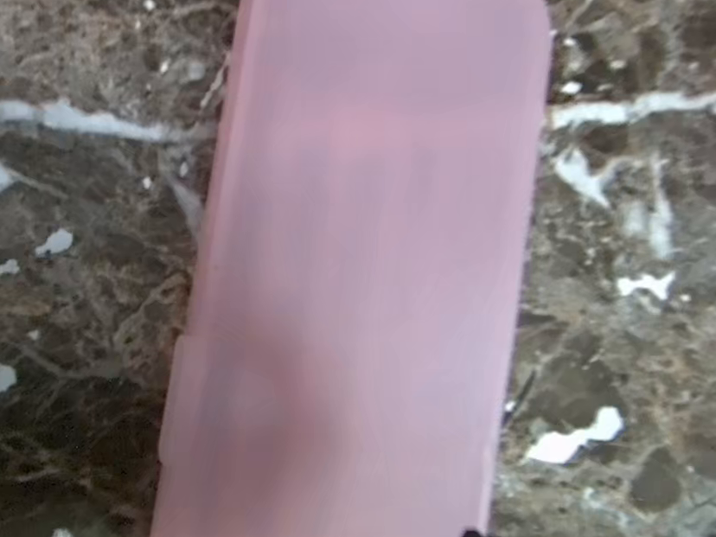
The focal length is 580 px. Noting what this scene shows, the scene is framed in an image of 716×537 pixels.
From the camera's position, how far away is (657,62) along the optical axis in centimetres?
19.5

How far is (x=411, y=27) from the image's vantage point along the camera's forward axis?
0.503 feet

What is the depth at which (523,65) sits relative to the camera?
0.555 ft

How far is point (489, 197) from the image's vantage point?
165 millimetres

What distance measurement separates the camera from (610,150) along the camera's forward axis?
188mm

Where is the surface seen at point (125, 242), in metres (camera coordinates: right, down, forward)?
(-0.053, -0.006, 0.126)

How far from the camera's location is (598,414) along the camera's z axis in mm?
186

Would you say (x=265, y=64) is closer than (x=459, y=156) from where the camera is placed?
Yes

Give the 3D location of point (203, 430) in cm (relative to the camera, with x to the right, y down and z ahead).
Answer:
(-3.6, 3.6, 13.4)

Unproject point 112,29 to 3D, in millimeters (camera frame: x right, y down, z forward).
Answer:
(-56, -52, 123)

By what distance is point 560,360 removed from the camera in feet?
0.593

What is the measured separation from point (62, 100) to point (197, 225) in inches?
1.63

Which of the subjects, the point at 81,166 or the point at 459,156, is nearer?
the point at 81,166

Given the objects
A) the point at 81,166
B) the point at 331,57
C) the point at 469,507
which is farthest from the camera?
the point at 469,507

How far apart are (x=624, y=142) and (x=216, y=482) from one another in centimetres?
14.1

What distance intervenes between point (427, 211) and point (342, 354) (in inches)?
1.57

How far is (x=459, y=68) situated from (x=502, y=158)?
0.080ft

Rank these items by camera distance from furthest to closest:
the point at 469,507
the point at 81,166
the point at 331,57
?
the point at 469,507 > the point at 331,57 > the point at 81,166

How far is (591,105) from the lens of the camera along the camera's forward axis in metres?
0.185

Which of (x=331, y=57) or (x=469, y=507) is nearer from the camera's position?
(x=331, y=57)

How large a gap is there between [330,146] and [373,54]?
2.4 cm

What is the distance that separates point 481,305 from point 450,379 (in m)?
0.019

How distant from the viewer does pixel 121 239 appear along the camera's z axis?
0.411ft
